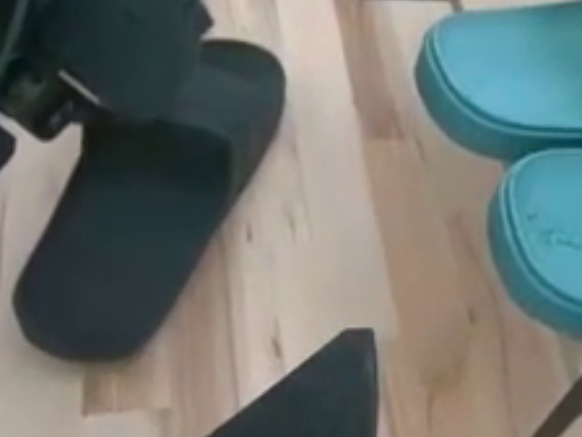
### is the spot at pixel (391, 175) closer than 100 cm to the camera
Yes

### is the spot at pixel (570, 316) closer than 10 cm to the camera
No

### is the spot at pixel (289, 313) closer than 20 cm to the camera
No

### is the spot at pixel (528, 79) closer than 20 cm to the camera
No

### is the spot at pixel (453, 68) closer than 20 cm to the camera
No

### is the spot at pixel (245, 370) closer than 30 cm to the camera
No

